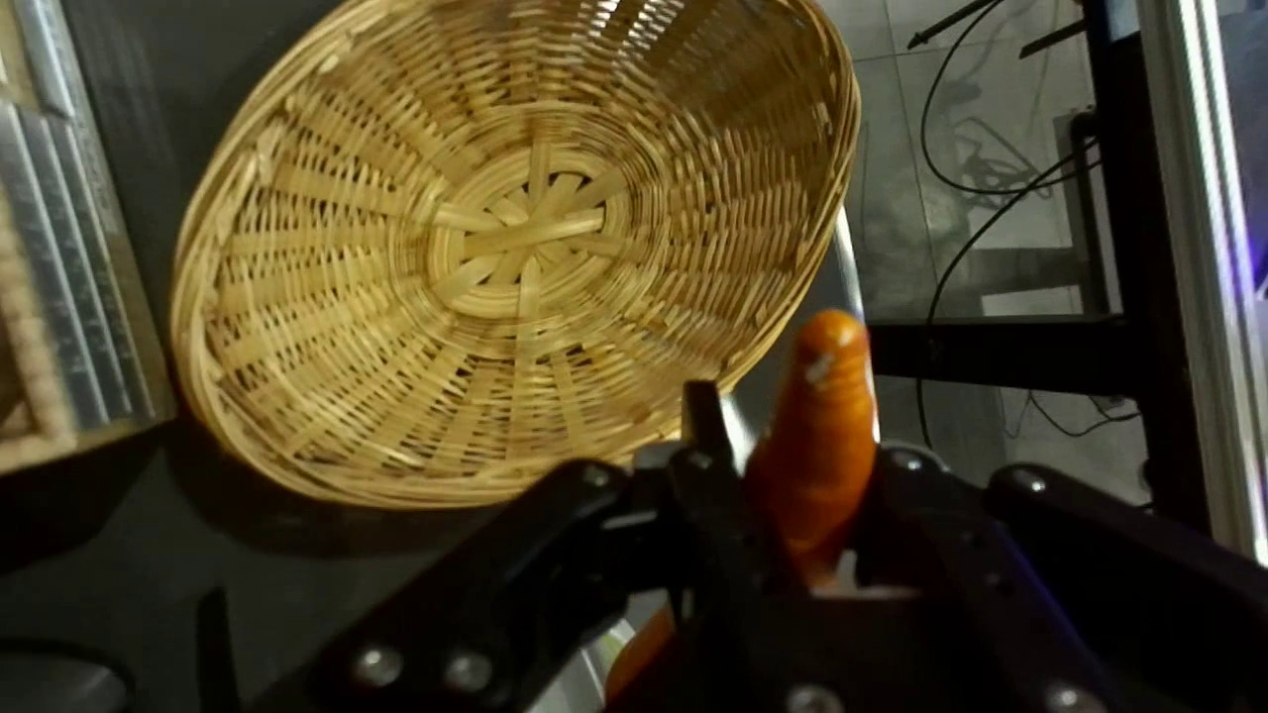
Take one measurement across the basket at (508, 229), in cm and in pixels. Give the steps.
Actual span ~ 20.6 cm
Opposite edges: (177, 254), (823, 254)
Span in the image = 823 - 177 = 646 px
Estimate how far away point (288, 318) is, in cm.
24.3
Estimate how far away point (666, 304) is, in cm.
30.2
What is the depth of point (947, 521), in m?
0.103
